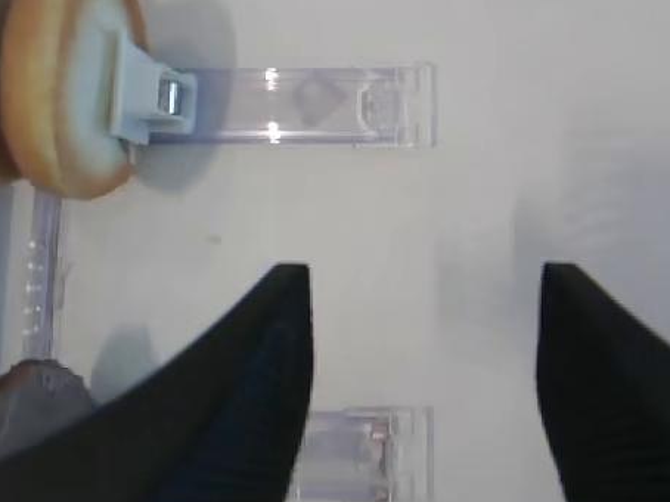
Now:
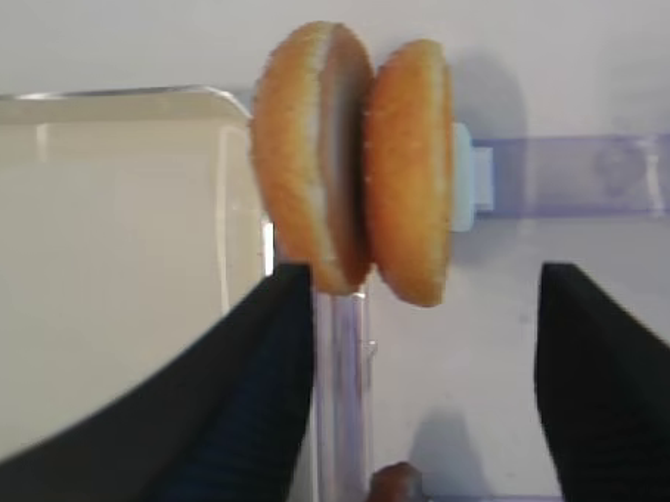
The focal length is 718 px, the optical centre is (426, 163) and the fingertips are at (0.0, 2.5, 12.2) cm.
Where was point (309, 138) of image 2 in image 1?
out of view
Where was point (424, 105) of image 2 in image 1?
out of view
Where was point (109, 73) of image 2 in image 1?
out of view
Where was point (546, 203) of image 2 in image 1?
[243, 128]
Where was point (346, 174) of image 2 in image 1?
out of view
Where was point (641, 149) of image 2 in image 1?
[337, 83]
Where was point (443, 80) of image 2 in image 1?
out of view
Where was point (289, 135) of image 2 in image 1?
out of view
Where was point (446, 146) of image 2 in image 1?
[60, 28]
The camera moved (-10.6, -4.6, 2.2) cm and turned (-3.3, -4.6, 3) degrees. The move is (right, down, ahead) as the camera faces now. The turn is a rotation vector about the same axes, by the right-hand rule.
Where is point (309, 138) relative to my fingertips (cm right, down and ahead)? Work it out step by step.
In image 1: out of view, so can't triangulate
Depth by eye ~ 20.9 cm
Right of the camera = (x - centre x) * depth / focal length = (309 - 426) * 20.9 / 718 = -3.4 cm
Down from the camera = (y - centre y) * depth / focal length = (138 - 163) * 20.9 / 718 = -0.7 cm
From the fingertips = (right, down, depth) - fingertips = (-3.4, -0.7, 20.9) - (0.0, 2.5, 12.2) = (-3.4, -3.2, 8.7) cm
Would closing now pinch that exact spot? no
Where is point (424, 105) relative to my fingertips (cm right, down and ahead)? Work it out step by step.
In image 1: out of view, so can't triangulate
Depth by eye ~ 21.8 cm
Right of the camera = (x - centre x) * depth / focal length = (424 - 426) * 21.8 / 718 = -0.1 cm
Down from the camera = (y - centre y) * depth / focal length = (105 - 163) * 21.8 / 718 = -1.8 cm
From the fingertips = (right, down, depth) - fingertips = (-0.1, -1.8, 21.8) - (0.0, 2.5, 12.2) = (-0.1, -4.3, 9.6) cm
Would closing now pinch that exact spot? no
